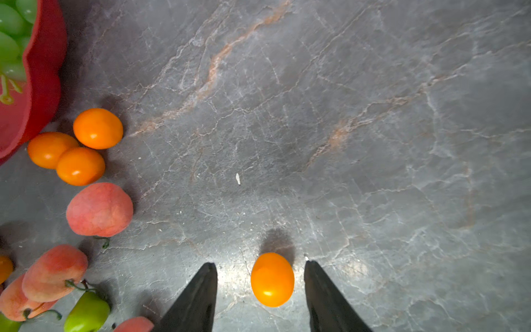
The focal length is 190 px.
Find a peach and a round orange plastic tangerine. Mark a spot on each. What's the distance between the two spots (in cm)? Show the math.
Peach: pixel (100, 208), depth: about 14.6 cm
Round orange plastic tangerine: pixel (271, 274), depth: about 12.9 cm
Difference in the image plane: about 13.9 cm
Depth difference = 14.6 - 12.9 = 1.7 cm
Distance = sqrt(difference in the image plane^2 + depth difference^2) = sqrt(13.9^2 + 1.7^2) = 14.0 cm
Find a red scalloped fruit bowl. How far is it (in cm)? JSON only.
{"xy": [41, 85], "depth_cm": 15.1}
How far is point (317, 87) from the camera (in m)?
0.140
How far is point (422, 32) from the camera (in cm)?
12.5
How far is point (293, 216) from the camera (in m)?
0.149
